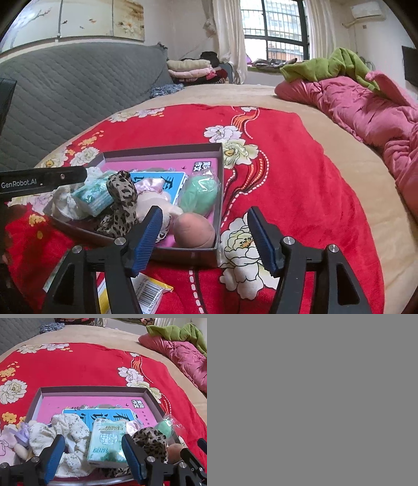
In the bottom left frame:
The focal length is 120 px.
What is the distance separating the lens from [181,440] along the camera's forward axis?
0.220m

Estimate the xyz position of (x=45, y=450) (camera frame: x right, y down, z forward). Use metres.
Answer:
(-0.047, 0.039, 0.080)

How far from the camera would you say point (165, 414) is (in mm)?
224

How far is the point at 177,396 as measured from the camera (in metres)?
0.384

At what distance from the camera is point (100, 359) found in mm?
470

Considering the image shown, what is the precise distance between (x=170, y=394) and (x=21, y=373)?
0.539m

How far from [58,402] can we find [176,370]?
74.7cm

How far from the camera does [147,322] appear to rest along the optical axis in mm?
2194

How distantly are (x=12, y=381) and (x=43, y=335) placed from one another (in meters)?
0.713

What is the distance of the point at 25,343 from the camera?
599 millimetres

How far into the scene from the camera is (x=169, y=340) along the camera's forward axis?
0.780m

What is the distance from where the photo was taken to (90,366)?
41.6 centimetres

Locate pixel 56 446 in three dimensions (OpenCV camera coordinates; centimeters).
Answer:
(-4.0, 3.8, 8.8)

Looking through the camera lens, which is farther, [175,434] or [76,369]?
[76,369]

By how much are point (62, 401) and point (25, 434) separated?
0.462 feet

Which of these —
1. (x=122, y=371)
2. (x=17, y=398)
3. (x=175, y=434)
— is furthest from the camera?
(x=122, y=371)

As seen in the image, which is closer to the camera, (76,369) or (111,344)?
(76,369)

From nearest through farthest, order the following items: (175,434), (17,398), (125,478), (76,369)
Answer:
(125,478)
(175,434)
(17,398)
(76,369)

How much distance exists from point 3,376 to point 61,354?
0.865 ft

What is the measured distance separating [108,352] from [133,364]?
0.457ft

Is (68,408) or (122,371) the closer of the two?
(68,408)

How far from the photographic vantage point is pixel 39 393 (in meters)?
0.256

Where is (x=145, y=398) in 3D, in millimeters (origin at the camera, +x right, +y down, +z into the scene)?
(123, -12, 325)
